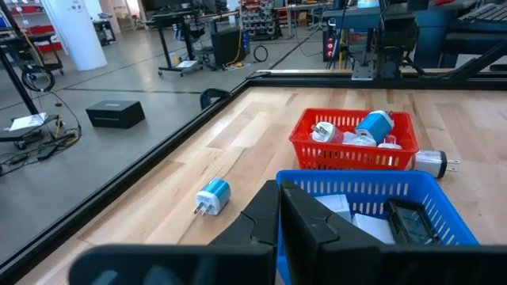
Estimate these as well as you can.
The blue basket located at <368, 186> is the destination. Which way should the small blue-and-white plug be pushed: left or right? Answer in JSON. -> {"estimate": "right"}
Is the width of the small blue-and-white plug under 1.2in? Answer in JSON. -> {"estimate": false}
